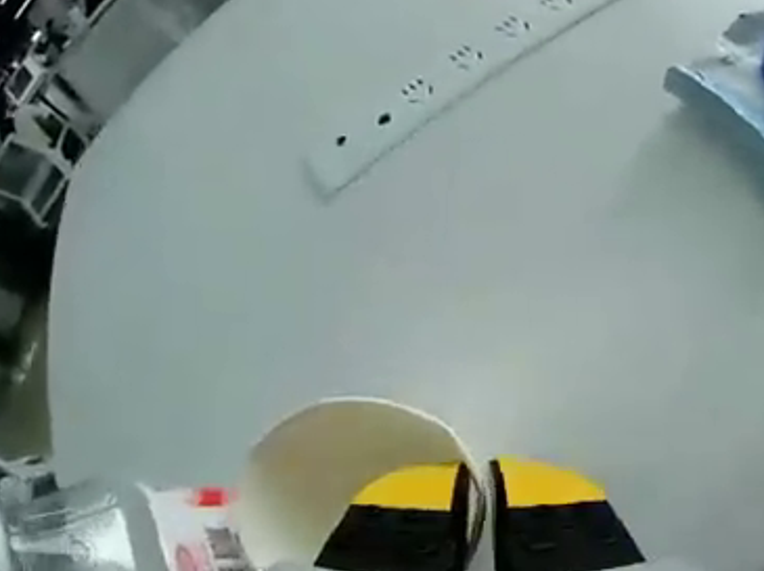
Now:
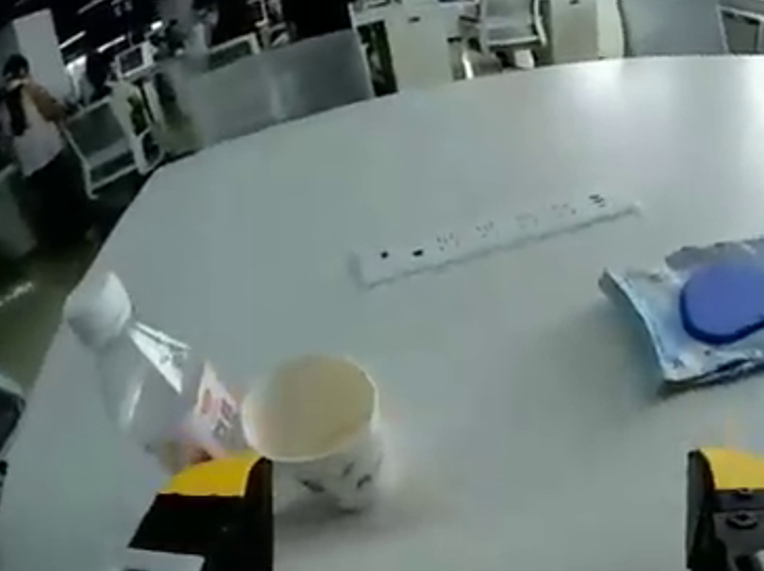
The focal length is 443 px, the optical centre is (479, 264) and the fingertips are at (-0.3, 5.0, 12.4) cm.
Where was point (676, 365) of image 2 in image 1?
out of view
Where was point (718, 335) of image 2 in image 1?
out of view
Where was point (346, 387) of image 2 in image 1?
[369, 421]
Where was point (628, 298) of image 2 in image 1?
[718, 97]
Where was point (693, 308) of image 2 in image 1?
out of view
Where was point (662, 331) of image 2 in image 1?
out of view
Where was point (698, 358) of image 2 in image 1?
out of view
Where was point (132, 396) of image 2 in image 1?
out of view
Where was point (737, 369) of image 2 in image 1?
out of view
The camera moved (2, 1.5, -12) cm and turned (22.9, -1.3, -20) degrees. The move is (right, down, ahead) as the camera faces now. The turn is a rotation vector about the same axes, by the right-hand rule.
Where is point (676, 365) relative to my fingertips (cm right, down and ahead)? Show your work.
In image 1: out of view, so can't triangulate
Estimated depth ≈ 27.4 cm
Right of the camera ≈ 13.4 cm
Down from the camera ≈ 6.9 cm
From the fingertips = (right, down, depth) − fingertips = (13.4, 6.9, 27.4) − (-0.3, 5.0, 12.4) = (13.7, 1.9, 15.0) cm
Would closing now pinch that exact spot? no
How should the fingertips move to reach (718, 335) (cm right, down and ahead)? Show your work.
In image 1: out of view, so can't triangulate
Estimated depth ≈ 28.9 cm
Right of the camera ≈ 17.6 cm
Down from the camera ≈ 5.2 cm
From the fingertips = (right, down, depth) − fingertips = (17.6, 5.2, 28.9) − (-0.3, 5.0, 12.4) = (17.9, 0.2, 16.5) cm
Would closing now pinch that exact spot? no
